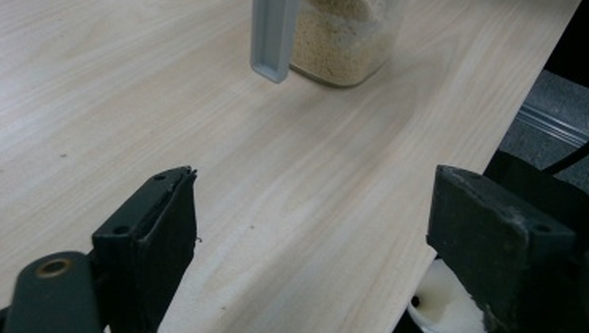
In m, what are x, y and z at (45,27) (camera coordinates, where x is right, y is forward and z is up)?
(-0.173, 0.232, 0.096)

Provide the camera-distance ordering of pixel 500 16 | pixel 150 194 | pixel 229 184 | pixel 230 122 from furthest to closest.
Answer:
pixel 500 16
pixel 230 122
pixel 229 184
pixel 150 194

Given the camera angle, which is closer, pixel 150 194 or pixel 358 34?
pixel 150 194

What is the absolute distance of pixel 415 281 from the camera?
15.3cm

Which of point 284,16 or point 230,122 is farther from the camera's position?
point 230,122

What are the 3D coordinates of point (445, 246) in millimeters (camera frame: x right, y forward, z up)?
(40, 92, -21)

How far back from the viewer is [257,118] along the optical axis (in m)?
0.200

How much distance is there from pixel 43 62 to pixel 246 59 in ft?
0.420

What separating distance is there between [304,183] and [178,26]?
0.517 feet

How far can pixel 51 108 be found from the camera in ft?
0.623

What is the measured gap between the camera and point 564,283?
0.217 ft

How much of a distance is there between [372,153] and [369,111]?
0.032 metres

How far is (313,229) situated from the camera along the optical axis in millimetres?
162

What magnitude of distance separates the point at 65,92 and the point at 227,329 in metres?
0.165

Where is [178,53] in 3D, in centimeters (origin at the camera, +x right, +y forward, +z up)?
(-7.8, 22.8, 7.6)

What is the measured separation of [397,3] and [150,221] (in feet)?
0.578

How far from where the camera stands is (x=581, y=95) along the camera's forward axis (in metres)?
1.158

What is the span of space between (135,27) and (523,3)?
329 mm

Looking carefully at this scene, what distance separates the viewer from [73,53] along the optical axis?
0.719 feet

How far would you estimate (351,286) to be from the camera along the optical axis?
0.486 feet

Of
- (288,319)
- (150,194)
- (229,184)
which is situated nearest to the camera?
(150,194)

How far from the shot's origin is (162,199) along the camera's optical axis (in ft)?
0.257

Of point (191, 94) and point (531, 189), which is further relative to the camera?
point (531, 189)
